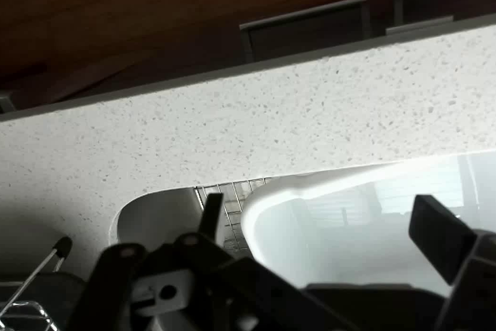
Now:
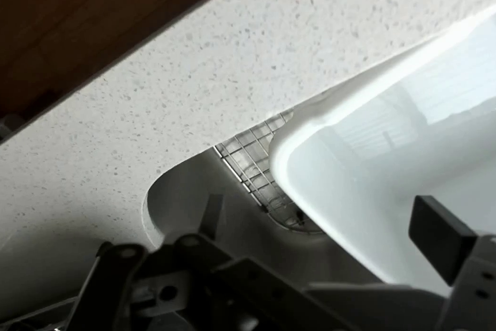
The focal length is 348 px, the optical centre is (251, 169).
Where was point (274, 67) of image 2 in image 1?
[276, 140]
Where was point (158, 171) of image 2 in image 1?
[144, 190]
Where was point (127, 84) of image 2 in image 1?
[148, 112]
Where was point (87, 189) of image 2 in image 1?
[71, 185]
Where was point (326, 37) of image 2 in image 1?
[325, 134]
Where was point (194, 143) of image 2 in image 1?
[186, 178]
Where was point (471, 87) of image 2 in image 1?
hidden
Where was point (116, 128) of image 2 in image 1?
[123, 143]
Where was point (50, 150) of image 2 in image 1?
[52, 140]
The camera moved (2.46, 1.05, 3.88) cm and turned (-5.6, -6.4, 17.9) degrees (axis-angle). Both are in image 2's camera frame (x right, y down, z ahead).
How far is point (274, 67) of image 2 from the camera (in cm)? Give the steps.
In image 1: (276, 140)
Lens distortion: small
With the camera's turn undone = (276, 140) rotated by (5.6, 6.4, -17.9) degrees = (300, 93)
Shift in x = 300 - 274 = 26 px
Pixels from centre = 300 - 251 = 49 px
Depth = (focal length × move right - pixels from centre × move ahead) / shift = (348 × 2.46 - 49 × 3.88) / 26 = (856.08 - 190.12) / 26 = 665.96 / 26 = 25.6 cm
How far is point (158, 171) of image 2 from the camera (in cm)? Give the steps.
In image 1: (144, 190)
Lens distortion: small
With the camera's turn undone = (144, 190) rotated by (5.6, 6.4, -17.9) degrees = (191, 181)
Shift in x = 191 - 158 = 33 px
Pixels from centre = 191 - 251 = -60 px
Depth = (focal length × move right - pixels from centre × move ahead) / shift = (348 × 2.46 - (-60) × 3.88) / 33 = (856.08 - (-232.8)) / 33 = 1088.88 / 33 = 33.0 cm
